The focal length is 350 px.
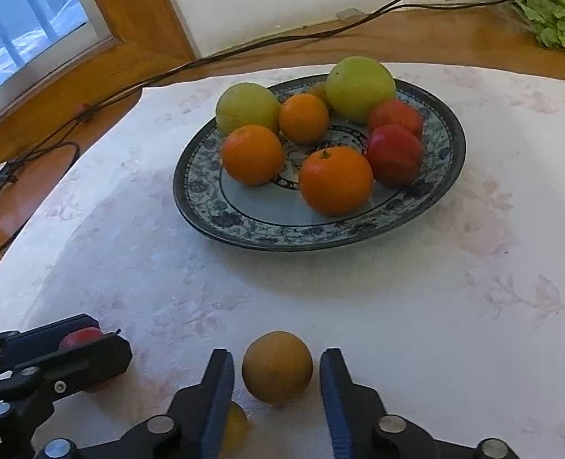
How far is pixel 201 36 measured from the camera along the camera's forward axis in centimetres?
45.2

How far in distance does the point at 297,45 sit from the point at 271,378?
414 millimetres

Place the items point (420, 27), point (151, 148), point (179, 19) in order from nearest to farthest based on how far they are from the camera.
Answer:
point (151, 148) → point (420, 27) → point (179, 19)

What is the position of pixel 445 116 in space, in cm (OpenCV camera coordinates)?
(9.8, -7.1, 18.7)

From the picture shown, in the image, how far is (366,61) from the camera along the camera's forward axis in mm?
195

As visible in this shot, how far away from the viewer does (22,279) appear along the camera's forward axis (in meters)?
0.224

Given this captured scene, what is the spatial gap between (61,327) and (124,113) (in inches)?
13.85

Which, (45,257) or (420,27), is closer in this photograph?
(45,257)

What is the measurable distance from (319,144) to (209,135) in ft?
0.261

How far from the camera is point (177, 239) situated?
197mm

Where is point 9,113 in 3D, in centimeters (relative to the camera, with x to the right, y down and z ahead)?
(-47.8, -22.3, 45.2)

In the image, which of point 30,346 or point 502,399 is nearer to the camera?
point 502,399

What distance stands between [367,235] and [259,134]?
0.086 m

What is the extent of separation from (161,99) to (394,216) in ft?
1.075

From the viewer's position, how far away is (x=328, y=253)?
0.535 feet

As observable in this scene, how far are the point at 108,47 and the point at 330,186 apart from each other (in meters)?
0.465

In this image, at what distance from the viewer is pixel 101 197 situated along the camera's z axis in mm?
259

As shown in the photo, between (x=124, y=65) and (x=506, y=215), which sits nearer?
(x=506, y=215)

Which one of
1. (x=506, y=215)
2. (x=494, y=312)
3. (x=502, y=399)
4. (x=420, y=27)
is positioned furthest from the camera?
(x=420, y=27)

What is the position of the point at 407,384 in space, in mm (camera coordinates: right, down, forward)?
(47, 56, 113)

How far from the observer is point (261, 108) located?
0.205m

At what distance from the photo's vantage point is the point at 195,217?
0.584ft

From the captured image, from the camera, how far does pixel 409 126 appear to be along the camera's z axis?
172 mm
